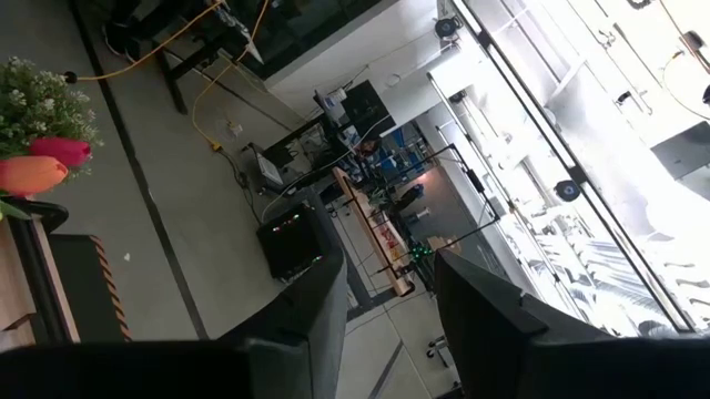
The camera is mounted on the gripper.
(1) How far does the camera sit from the surface at x=145, y=292? (in feet) Leave out the unit.
Solution: 5.7
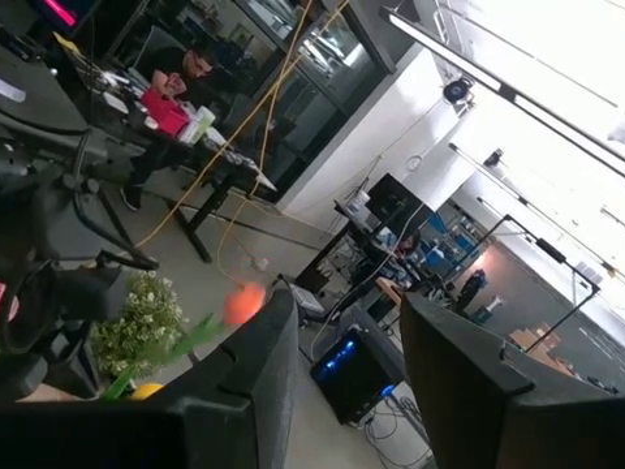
(2) How far does the camera sit from the surface at x=231, y=147? (in feet) Leave out the unit.
Solution: 9.9
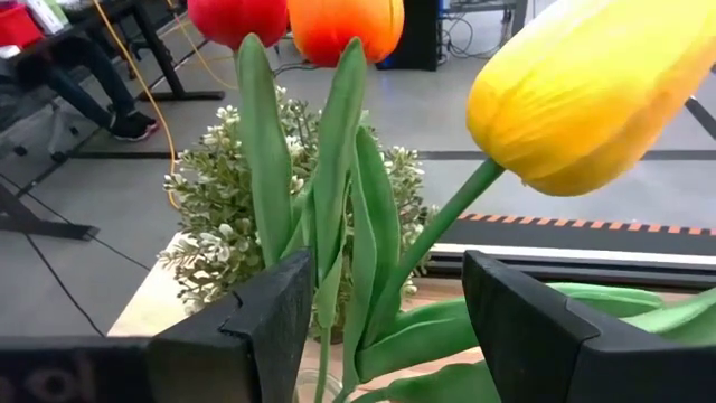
(3) How far does the camera sit from the surface at x=170, y=228? (in feet) Leave out the unit.
Solution: 5.7
